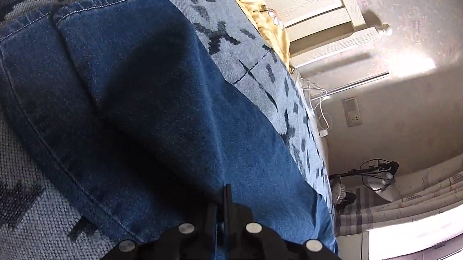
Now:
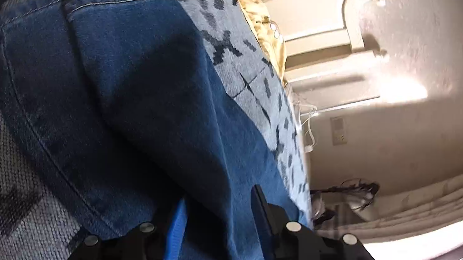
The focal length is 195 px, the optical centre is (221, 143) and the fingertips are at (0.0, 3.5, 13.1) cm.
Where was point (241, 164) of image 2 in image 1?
[247, 148]
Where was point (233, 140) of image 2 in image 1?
[235, 124]
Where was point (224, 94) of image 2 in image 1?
[223, 81]
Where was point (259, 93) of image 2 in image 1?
[262, 78]
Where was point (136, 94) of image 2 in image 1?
[128, 87]
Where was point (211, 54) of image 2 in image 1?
[206, 44]
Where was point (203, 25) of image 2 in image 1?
[195, 18]
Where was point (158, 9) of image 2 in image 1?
[145, 8]
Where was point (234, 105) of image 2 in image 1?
[234, 90]
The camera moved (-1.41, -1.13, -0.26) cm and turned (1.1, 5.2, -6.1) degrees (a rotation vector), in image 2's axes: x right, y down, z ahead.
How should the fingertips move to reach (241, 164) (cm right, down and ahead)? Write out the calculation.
Match in image 1: (247, 148)
Lens distortion: small
With the camera's turn undone = (247, 148) rotated by (-1.1, -5.2, 6.1) degrees = (228, 153)
Shift in x = 228 - 241 = -13 px
Pixels from centre = 228 - 221 = 7 px
Depth = (focal length * move right - pixels from centre * move ahead) / shift = (195 * (-1.41) - 7 * (-0.26)) / (-13) = (-274.95 - (-1.82)) / (-13) = -273.13 / (-13) = 21.0 cm
Right of the camera = (x - centre x) * depth / focal length = (241 - 221) * 21.0 / 195 = 2.2 cm
Down from the camera = (y - centre y) * depth / focal length = (164 - 143) * 21.0 / 195 = 2.3 cm
Offset = (right, down, depth) - fingertips = (2.2, 2.3, 21.0) - (0.0, 3.5, 13.1) = (2.2, -1.2, 7.9) cm
Would the fingertips close on that exact spot? no
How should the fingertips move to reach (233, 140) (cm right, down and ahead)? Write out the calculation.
Match in image 1: (235, 124)
Lens distortion: small
With the camera's turn undone = (235, 124) rotated by (-1.1, -5.2, 6.1) degrees = (219, 128)
Shift in x = 219 - 233 = -14 px
Pixels from centre = 219 - 221 = -2 px
Depth = (focal length * move right - pixels from centre * move ahead) / shift = (195 * (-1.41) - (-2) * (-0.26)) / (-14) = (-274.95 - 0.52) / (-14) = -275.47 / (-14) = 19.7 cm
Right of the camera = (x - centre x) * depth / focal length = (233 - 221) * 19.7 / 195 = 1.2 cm
Down from the camera = (y - centre y) * depth / focal length = (140 - 143) * 19.7 / 195 = -0.3 cm
Offset = (right, down, depth) - fingertips = (1.2, -0.3, 19.7) - (0.0, 3.5, 13.1) = (1.2, -3.8, 6.6) cm
Would the fingertips close on that exact spot? no
